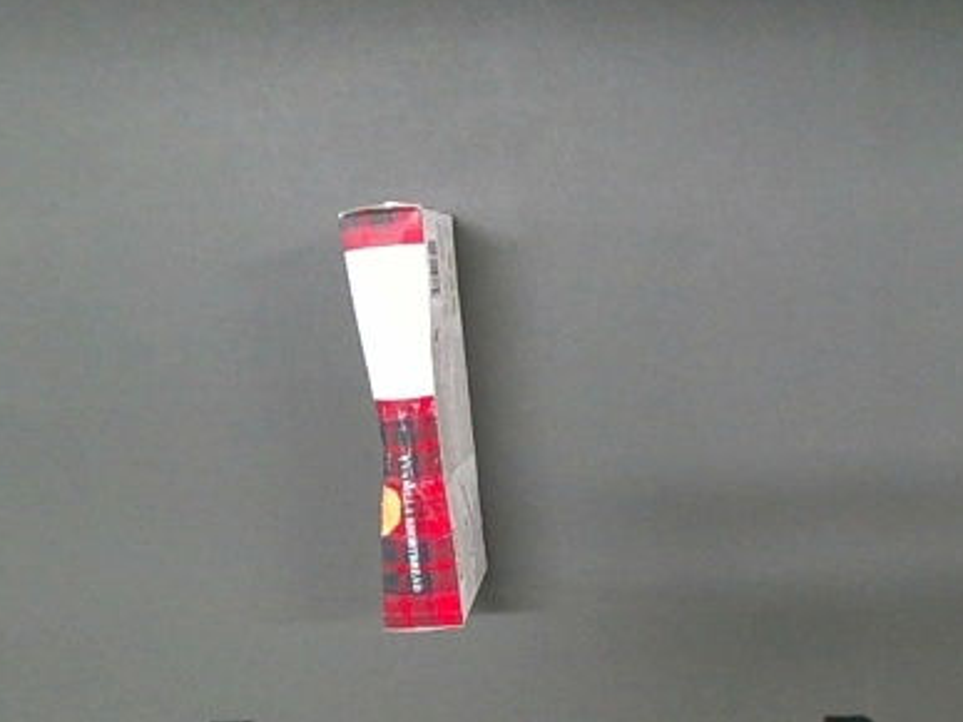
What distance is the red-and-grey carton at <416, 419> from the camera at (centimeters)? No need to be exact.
46 cm
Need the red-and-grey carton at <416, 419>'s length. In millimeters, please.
216 mm
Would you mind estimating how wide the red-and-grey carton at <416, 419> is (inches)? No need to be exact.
2 in
